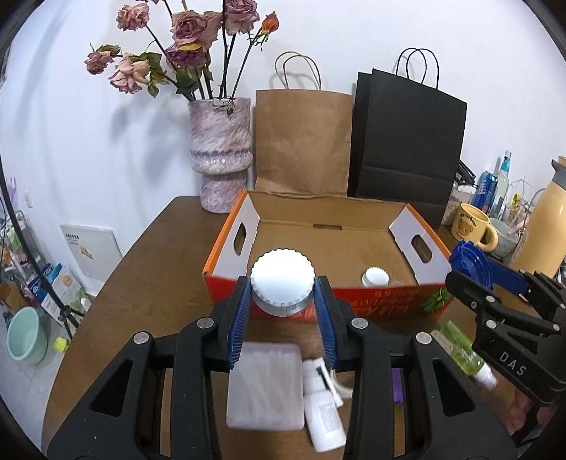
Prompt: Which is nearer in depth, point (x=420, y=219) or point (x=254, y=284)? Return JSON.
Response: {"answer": "point (x=254, y=284)"}

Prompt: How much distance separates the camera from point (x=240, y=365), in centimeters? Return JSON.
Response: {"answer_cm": 16.1}

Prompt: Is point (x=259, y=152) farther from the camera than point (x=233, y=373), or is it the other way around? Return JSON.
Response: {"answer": "point (x=259, y=152)"}

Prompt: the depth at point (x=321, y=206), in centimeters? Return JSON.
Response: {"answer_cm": 40.5}

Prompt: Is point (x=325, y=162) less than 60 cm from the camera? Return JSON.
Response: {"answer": true}

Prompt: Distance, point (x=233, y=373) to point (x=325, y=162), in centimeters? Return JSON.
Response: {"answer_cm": 40.0}

